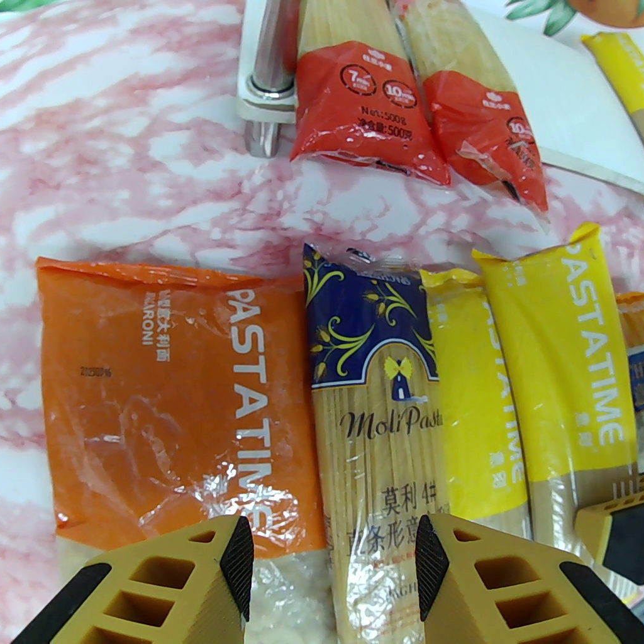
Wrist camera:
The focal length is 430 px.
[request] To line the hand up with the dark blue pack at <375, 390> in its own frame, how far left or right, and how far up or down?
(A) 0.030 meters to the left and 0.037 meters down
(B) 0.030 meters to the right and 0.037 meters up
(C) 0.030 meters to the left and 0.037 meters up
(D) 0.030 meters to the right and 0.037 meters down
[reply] (D)
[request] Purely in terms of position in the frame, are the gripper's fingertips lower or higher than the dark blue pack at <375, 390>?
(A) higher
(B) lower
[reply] (B)
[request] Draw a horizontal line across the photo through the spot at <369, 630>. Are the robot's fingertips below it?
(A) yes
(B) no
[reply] (B)
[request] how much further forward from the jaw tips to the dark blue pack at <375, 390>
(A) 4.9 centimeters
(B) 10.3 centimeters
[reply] (B)
